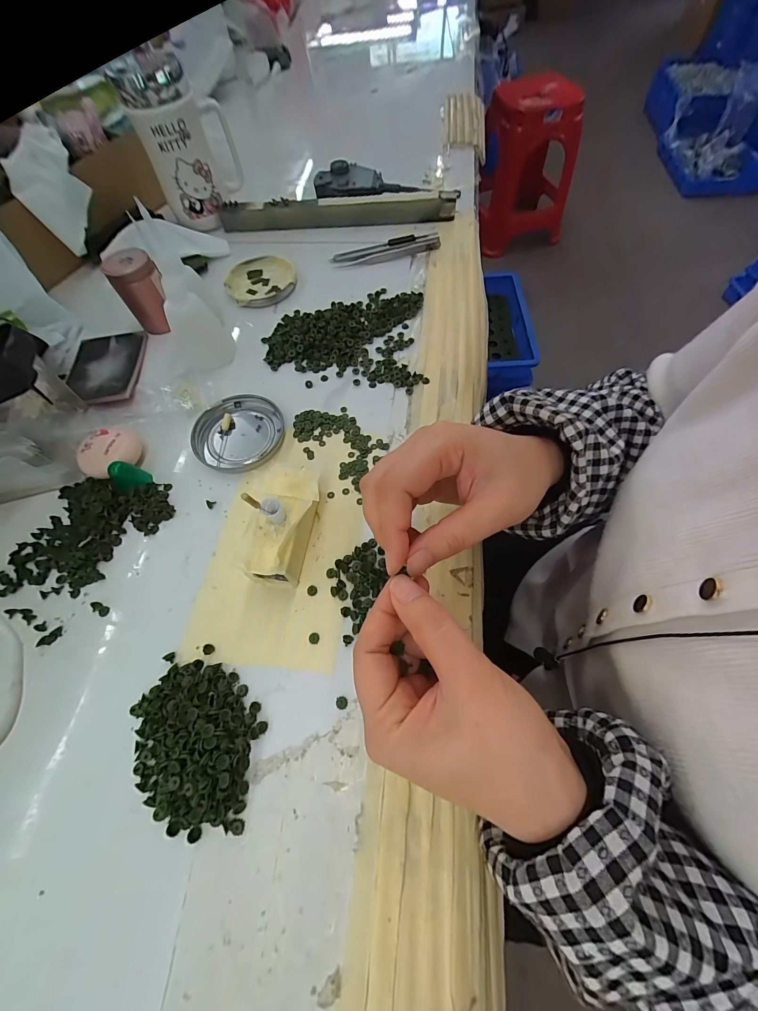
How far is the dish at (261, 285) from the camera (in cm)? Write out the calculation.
Edges: (224, 282), (297, 282)
Actual size ≈ 8.3 cm
Size in pixels = 297 - 224 = 73 px
Focal length ≈ 360 px
Distance from the camera = focal length * actual size / size in pixels = 360 * 8.3 / 73 = 40.9 cm
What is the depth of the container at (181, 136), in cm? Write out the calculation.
Edges: (135, 48), (219, 227)
Actual size ≈ 23.1 cm
Size in pixels = sqrt((219 - 135)^2 + (227 - 48)^2) = 198 px
Distance from the camera = focal length * actual size / size in pixels = 360 * 23.1 / 198 = 42.0 cm
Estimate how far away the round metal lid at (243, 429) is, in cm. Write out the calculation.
Edges: (191, 433), (285, 433)
Actual size ≈ 8.3 cm
Size in pixels = 285 - 191 = 94 px
Distance from the camera = focal length * actual size / size in pixels = 360 * 8.3 / 94 = 31.8 cm
